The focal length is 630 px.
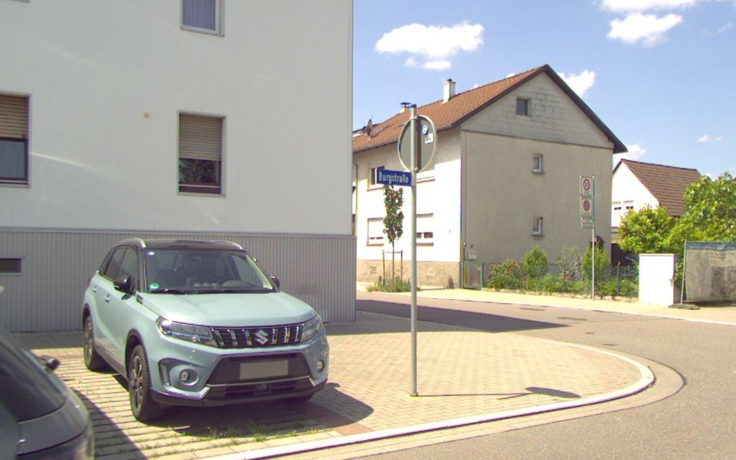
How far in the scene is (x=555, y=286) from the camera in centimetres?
2457

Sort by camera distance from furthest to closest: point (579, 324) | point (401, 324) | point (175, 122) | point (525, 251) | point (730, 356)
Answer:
1. point (525, 251)
2. point (579, 324)
3. point (401, 324)
4. point (175, 122)
5. point (730, 356)

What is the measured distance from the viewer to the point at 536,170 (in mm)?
31619

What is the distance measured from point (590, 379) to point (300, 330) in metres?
3.94

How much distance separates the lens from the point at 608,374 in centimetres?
826

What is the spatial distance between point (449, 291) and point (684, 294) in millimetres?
8324

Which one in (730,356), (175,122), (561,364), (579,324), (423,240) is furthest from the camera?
(423,240)

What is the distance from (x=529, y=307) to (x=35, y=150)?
1321 centimetres

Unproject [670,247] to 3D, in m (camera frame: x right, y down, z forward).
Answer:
(9.69, 0.57, 20.94)

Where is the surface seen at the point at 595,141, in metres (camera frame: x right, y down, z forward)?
(11.74, -4.39, 33.69)

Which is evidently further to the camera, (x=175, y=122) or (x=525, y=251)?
(x=525, y=251)

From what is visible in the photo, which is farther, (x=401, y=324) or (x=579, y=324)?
(x=579, y=324)

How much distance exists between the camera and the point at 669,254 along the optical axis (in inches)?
807

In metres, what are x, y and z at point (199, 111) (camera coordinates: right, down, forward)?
(-3.26, -2.21, 12.04)

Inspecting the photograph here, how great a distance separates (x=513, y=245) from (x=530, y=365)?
22.6 meters

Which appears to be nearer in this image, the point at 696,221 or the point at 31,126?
the point at 31,126

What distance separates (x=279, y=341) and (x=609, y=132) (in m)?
31.9

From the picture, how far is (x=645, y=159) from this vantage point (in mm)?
49977

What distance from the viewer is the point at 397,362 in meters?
8.63

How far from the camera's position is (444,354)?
9512 millimetres

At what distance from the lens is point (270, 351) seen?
536 centimetres

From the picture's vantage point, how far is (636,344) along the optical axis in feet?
37.1

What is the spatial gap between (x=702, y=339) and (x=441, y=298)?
34.5ft
